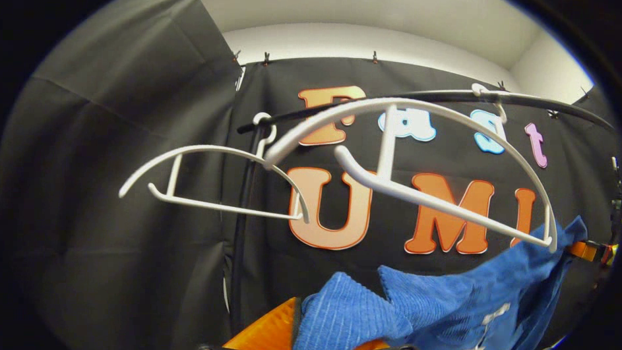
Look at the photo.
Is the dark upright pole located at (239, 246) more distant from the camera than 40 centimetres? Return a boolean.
false
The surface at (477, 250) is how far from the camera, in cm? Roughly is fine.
approx. 55 centimetres
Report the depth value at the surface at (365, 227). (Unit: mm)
approx. 645 millimetres
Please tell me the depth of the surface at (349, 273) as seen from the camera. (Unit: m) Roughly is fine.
approx. 0.62 metres
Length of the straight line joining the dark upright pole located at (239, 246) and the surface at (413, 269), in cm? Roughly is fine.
approx. 59 centimetres
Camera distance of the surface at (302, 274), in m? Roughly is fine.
approx. 0.65 metres
